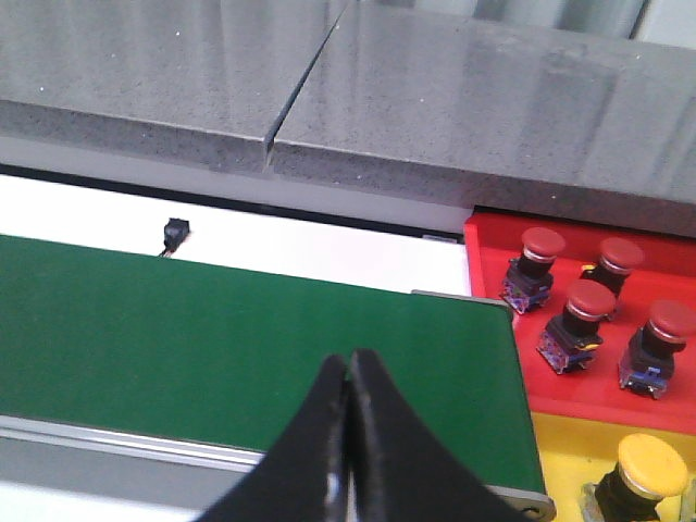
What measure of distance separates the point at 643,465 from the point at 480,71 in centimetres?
59.9

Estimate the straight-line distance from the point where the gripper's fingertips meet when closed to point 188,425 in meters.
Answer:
0.224

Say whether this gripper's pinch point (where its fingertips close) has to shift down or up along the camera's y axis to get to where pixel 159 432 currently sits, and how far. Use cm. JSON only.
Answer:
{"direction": "down", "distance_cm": 7.2}

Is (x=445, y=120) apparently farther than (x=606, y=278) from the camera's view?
Yes

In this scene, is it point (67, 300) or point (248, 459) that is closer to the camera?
point (248, 459)

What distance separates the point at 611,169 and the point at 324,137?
0.981 ft

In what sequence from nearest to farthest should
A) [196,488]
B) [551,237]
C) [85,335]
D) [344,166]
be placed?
[196,488]
[85,335]
[551,237]
[344,166]

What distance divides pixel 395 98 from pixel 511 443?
45.3 centimetres

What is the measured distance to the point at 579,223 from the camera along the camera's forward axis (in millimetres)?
557

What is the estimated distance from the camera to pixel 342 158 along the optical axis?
53.7 centimetres

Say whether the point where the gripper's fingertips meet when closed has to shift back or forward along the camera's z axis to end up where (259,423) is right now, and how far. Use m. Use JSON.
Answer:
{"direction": "forward", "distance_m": 0.196}

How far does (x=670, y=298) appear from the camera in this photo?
548 mm

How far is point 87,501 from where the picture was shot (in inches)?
13.36

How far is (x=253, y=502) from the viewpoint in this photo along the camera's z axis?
0.064 m

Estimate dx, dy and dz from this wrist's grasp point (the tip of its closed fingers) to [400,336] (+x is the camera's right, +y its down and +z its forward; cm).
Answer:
(3.7, 3.0, 26.2)

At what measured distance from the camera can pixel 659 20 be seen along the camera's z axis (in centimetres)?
104.6

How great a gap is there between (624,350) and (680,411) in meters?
0.066

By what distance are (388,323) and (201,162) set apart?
11.37 inches

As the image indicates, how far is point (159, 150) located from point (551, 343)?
42.3 centimetres

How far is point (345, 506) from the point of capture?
6.5 centimetres

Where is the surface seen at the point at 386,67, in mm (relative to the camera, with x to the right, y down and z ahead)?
(58, -249, 742)

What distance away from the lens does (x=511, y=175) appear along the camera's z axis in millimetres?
527

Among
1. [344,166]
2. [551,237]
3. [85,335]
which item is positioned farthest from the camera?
[344,166]

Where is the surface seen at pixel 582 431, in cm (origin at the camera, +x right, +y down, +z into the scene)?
(17.0, 13.1, 38.6)

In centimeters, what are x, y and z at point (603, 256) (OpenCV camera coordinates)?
(22.7, 0.7, 47.4)

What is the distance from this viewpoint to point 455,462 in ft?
0.239
